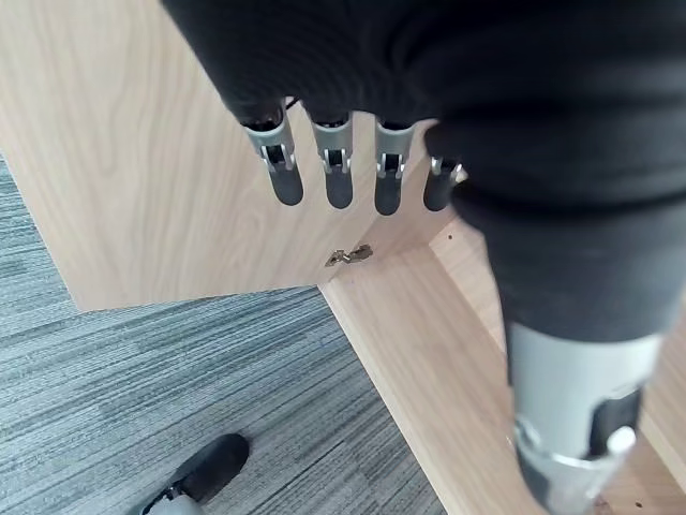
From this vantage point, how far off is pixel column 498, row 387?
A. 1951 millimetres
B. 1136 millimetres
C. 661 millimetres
C. 661 millimetres
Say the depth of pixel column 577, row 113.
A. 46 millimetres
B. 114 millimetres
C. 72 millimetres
A. 46 millimetres
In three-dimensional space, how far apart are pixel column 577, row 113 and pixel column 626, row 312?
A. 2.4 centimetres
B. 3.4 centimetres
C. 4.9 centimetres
B. 3.4 centimetres
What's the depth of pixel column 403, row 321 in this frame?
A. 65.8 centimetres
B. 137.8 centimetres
A. 65.8 centimetres
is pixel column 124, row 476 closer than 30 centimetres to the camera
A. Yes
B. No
B. No
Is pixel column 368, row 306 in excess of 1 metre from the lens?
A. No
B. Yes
A. No
